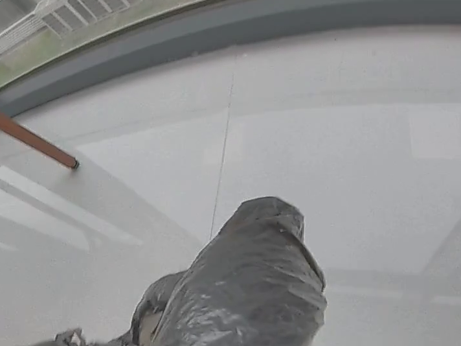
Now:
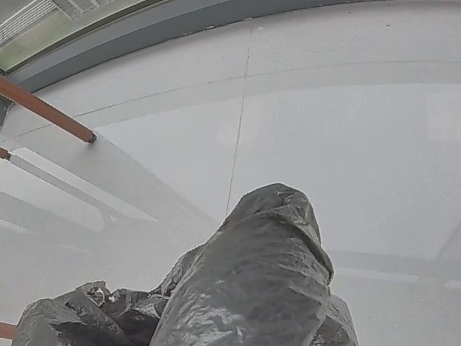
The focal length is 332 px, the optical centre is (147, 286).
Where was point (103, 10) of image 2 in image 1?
[91, 31]
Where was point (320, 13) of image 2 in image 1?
[305, 38]
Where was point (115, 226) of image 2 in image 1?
[98, 252]
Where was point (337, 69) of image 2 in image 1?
[321, 95]
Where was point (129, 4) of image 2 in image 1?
[116, 28]
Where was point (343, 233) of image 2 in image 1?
[329, 254]
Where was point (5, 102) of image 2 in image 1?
out of view
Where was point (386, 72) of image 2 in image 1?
[370, 98]
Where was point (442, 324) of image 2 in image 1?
out of view
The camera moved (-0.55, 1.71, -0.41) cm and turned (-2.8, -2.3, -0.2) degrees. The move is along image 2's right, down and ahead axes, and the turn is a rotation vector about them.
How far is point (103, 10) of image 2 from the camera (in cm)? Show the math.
In image 1: (91, 31)
Lens distortion: too large to triangulate
Depth ≈ 60.0 cm
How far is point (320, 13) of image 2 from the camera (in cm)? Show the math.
In image 1: (305, 38)
Lens distortion: too large to triangulate
Depth ≈ 39.4 cm
